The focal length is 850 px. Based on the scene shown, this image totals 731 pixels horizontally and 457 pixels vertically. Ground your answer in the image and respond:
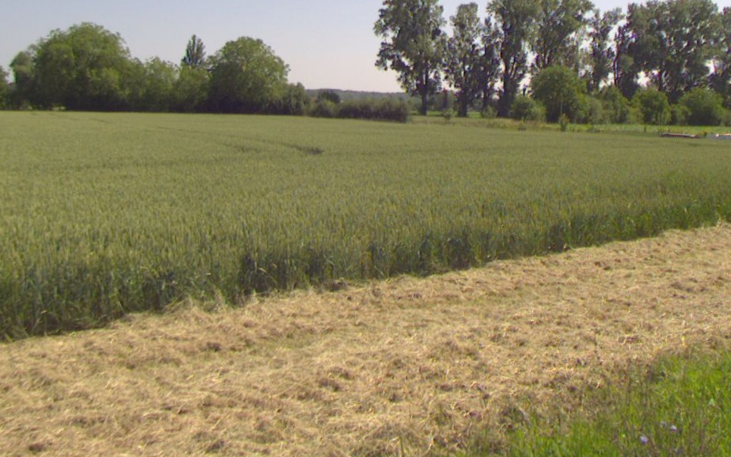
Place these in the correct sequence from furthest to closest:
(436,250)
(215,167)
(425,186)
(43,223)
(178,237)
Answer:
(215,167) > (425,186) > (436,250) > (43,223) > (178,237)

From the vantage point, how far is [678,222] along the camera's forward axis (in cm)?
1539

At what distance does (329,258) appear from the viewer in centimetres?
983

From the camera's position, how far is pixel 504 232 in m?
12.0

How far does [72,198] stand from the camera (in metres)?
13.6

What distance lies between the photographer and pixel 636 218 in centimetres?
1442

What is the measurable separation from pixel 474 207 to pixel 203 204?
168 inches

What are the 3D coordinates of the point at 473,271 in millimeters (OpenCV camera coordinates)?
(1326, 492, 10725)

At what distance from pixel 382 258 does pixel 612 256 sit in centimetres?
360

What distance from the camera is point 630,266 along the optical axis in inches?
456

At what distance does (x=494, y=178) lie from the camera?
60.5 feet

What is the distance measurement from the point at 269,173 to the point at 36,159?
7245mm

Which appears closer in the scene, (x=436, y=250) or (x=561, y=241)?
(x=436, y=250)

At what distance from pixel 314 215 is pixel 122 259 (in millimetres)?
3794

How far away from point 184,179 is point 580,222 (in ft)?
28.6

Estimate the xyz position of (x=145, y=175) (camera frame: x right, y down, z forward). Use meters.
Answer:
(-4.90, -1.14, 18.82)

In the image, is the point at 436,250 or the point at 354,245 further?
the point at 436,250

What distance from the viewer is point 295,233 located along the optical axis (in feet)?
31.8

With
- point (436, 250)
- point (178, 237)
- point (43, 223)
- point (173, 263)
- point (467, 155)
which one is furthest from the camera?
point (467, 155)

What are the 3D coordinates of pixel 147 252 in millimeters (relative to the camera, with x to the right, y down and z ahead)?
(-2271, 238, 8874)

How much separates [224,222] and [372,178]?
8.47 m

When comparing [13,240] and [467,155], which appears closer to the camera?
[13,240]

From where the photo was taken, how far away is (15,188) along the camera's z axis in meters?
15.6
